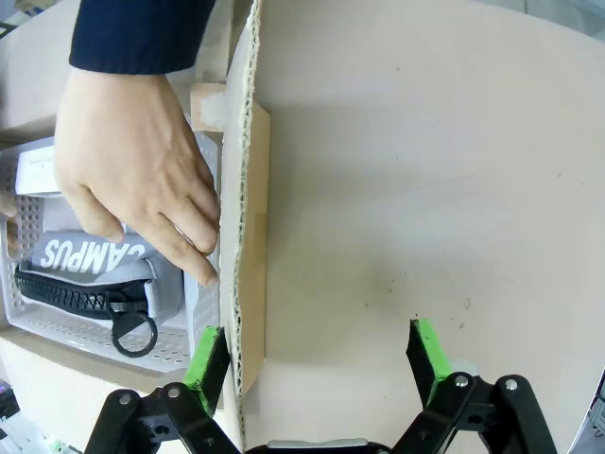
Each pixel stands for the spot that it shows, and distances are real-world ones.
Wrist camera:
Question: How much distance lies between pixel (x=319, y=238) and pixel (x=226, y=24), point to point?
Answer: Roughly 0.197 m.

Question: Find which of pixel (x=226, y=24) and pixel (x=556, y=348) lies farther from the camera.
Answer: Pixel (x=556, y=348), I'd say.

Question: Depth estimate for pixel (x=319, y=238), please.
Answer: It's roughly 0.309 m from the lens.

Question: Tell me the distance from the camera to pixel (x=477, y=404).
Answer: 0.086 m.

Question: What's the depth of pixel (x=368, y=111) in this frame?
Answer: 0.292 m or so.

